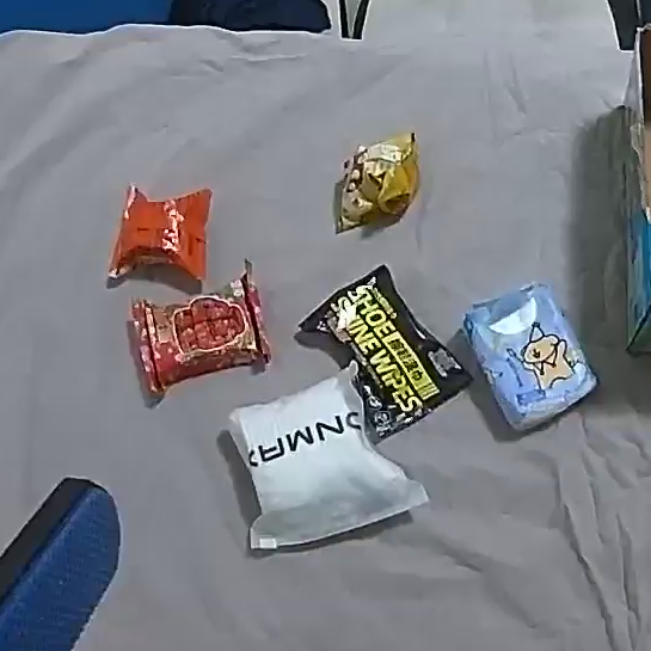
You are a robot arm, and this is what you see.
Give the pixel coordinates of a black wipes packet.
(385, 354)
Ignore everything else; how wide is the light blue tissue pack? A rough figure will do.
about 8cm
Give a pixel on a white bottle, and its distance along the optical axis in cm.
I can't find the white bottle in this picture.
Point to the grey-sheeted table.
(294, 628)
